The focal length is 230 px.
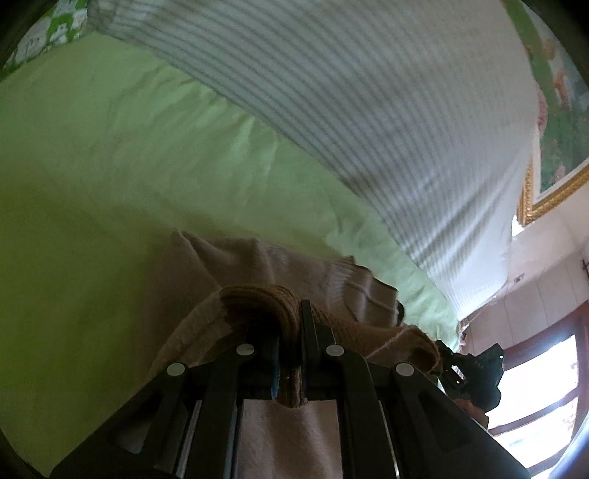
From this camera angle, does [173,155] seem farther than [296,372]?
Yes

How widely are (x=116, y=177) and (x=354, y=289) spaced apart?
245mm

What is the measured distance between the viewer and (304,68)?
0.487 feet

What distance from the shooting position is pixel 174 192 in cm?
13.7

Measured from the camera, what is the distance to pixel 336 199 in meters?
0.252

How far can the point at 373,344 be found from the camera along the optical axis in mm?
136

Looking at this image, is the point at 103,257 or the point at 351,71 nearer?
the point at 103,257

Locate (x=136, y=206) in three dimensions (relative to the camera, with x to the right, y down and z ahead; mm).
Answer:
(-97, -24, 116)

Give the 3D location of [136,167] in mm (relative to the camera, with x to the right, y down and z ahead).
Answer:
(-104, -52, 118)

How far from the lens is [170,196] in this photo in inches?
5.31

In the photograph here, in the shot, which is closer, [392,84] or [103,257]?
[103,257]

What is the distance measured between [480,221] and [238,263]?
39.5cm

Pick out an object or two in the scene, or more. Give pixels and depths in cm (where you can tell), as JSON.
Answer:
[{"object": "small beige knit garment", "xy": [265, 265], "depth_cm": 15.3}, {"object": "green bedsheet", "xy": [92, 166]}, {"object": "window", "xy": [541, 405]}]

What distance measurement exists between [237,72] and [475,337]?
2.210m

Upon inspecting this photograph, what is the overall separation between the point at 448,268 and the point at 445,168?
1.009ft

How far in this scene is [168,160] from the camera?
136 mm

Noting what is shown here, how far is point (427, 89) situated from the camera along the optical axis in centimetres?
14.1

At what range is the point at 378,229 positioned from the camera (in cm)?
30.0
